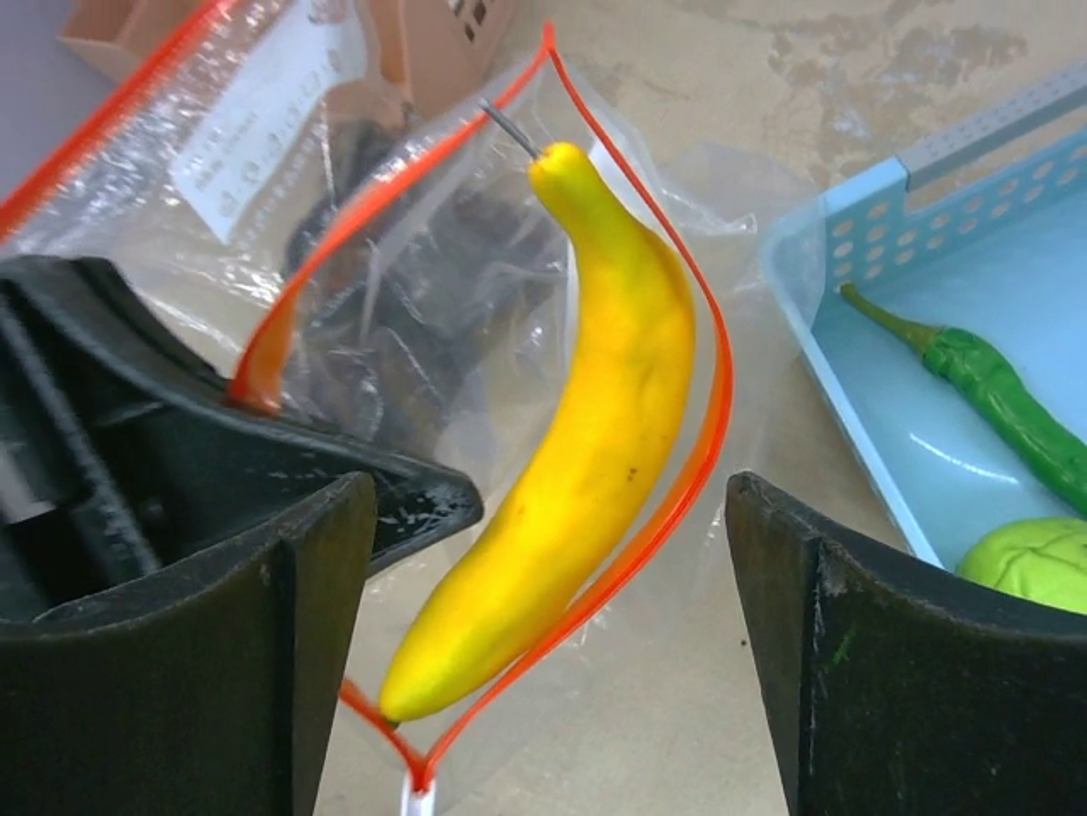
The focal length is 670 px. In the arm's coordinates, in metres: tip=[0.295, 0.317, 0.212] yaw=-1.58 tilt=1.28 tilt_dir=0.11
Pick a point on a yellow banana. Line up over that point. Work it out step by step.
Yellow banana: pixel (586, 483)
Spot straight below the gripper: (602, 521)
Error right in the picture ~ -0.002 m
Error up in the picture ~ 0.010 m
Picture right, in the arm's axes = (cos(yaw), sin(yaw)) = (cos(-1.58), sin(-1.58)) = (-0.009, -1.000)
Picture up, in the arm's axes = (-sin(yaw), cos(yaw)) = (1.000, -0.009)
Move = error right * picture right + error up * picture up = -0.002 * (-0.009, -1.000) + 0.010 * (1.000, -0.009) = (0.010, 0.002) m
Target = tip + move = (0.295, 0.317) + (0.010, 0.002) = (0.305, 0.319) m
Distance to move = sqrt(0.010**2 + 0.002**2) = 0.010 m
Lined up before moving (within 0.02 m)? 0.010 < 0.02, so yes
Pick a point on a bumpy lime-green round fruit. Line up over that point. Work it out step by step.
Bumpy lime-green round fruit: pixel (1031, 560)
Spot straight below the gripper: (602, 521)
Error right in the picture ~ 0.123 m
Error up in the picture ~ -0.004 m
Picture right, in the arm's axes = (cos(yaw), sin(yaw)) = (cos(-1.58), sin(-1.58)) = (-0.009, -1.000)
Picture up, in the arm's axes = (-sin(yaw), cos(yaw)) = (1.000, -0.009)
Move = error right * picture right + error up * picture up = 0.123 * (-0.009, -1.000) + (-0.004) * (1.000, -0.009) = (-0.005, -0.123) m
Target = tip + move = (0.295, 0.317) + (-0.005, -0.123) = (0.290, 0.194) m
Distance to move = sqrt((-0.005)**2 + (-0.123)**2) = 0.123 m
Lined up before moving (within 0.02 m)? 0.123 >= 0.02, so no
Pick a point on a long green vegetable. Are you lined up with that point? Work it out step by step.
Long green vegetable: pixel (957, 356)
Spot straight below the gripper: (602, 521)
Error right in the picture ~ 0.123 m
Error up in the picture ~ 0.089 m
Picture right, in the arm's axes = (cos(yaw), sin(yaw)) = (cos(-1.58), sin(-1.58)) = (-0.009, -1.000)
Picture up, in the arm's axes = (-sin(yaw), cos(yaw)) = (1.000, -0.009)
Move = error right * picture right + error up * picture up = 0.123 * (-0.009, -1.000) + 0.089 * (1.000, -0.009) = (0.088, -0.124) m
Target = tip + move = (0.295, 0.317) + (0.088, -0.124) = (0.383, 0.193) m
Distance to move = sqrt(0.088**2 + (-0.124)**2) = 0.152 m
Lined up (within 0.02 m)? 0.152 >= 0.02, so no
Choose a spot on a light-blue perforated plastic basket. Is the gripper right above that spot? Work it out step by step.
Light-blue perforated plastic basket: pixel (987, 259)
Spot straight below the gripper: (602, 521)
Error right in the picture ~ 0.149 m
Error up in the picture ~ 0.142 m
Picture right, in the arm's axes = (cos(yaw), sin(yaw)) = (cos(-1.58), sin(-1.58)) = (-0.009, -1.000)
Picture up, in the arm's axes = (-sin(yaw), cos(yaw)) = (1.000, -0.009)
Move = error right * picture right + error up * picture up = 0.149 * (-0.009, -1.000) + 0.142 * (1.000, -0.009) = (0.141, -0.150) m
Target = tip + move = (0.295, 0.317) + (0.141, -0.150) = (0.436, 0.167) m
Distance to move = sqrt(0.141**2 + (-0.150)**2) = 0.206 m
Lined up (within 0.02 m)? 0.206 >= 0.02, so no
